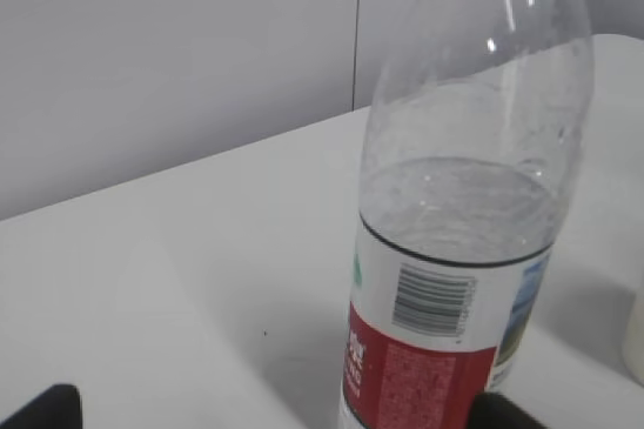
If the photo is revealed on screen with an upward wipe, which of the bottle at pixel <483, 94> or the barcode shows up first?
The barcode

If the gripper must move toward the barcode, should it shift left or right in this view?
Right

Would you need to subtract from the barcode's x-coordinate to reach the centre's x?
Yes

